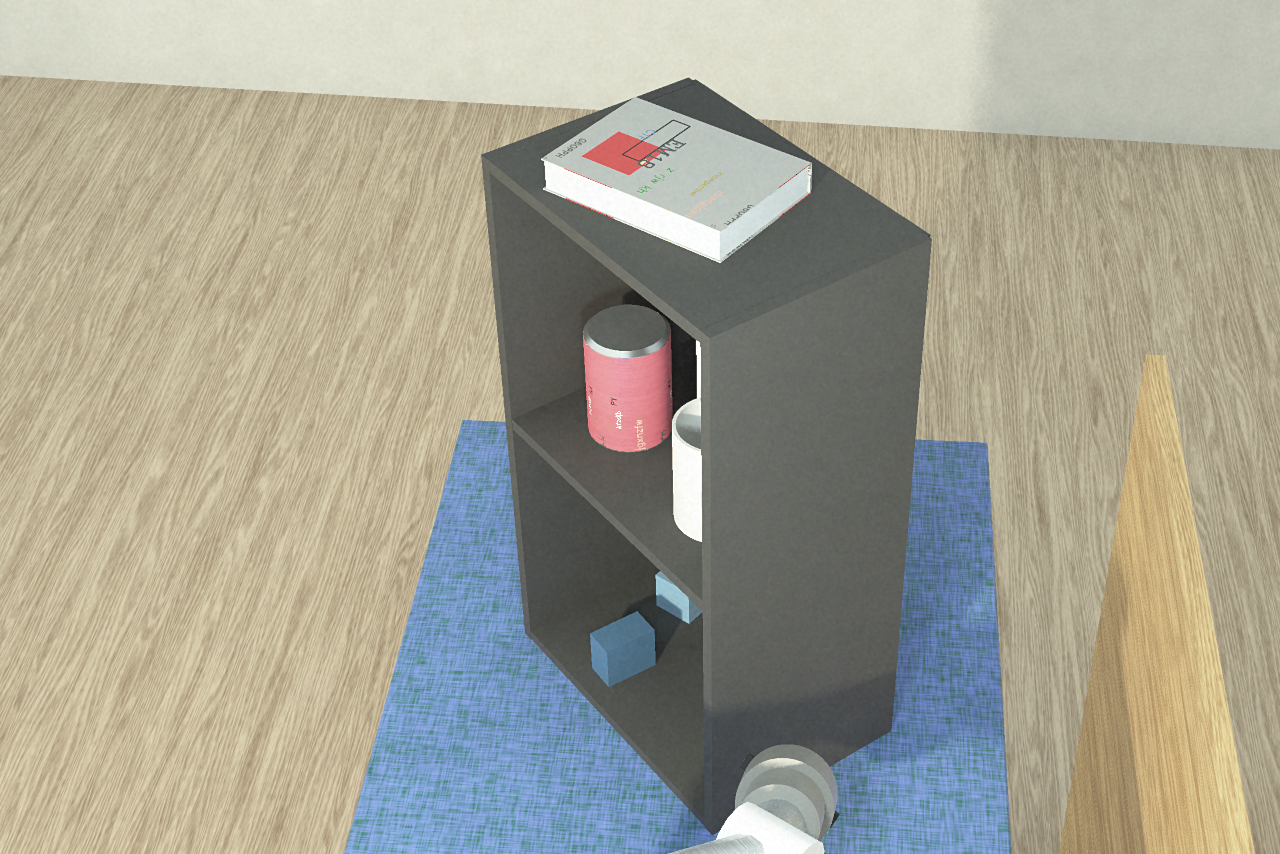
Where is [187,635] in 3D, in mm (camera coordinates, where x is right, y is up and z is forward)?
(-700, -323, 2983)

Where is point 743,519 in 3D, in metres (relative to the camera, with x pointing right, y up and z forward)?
(0.079, -0.071, 1.478)

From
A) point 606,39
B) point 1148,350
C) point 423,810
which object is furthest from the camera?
point 606,39

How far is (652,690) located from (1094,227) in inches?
88.93

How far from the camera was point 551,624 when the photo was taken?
1.880 m

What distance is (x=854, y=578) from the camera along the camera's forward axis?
161.0 cm

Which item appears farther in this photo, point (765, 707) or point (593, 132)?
point (765, 707)

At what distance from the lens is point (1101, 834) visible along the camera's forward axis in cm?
217.2

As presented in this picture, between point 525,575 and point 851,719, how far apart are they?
13.26 inches

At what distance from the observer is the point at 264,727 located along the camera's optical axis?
2831 mm

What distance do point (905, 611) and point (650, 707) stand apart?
283mm

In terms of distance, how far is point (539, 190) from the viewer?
150.2 cm

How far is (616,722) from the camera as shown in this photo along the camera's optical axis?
1.779m

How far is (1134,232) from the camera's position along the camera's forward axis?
377.1cm

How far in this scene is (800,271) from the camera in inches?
55.38

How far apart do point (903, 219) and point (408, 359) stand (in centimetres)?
215.2

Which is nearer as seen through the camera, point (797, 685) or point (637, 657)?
point (797, 685)
